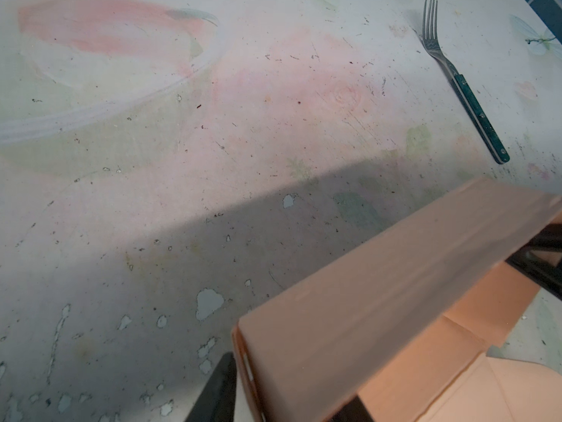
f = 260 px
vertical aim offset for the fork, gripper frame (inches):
up: 5
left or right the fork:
right
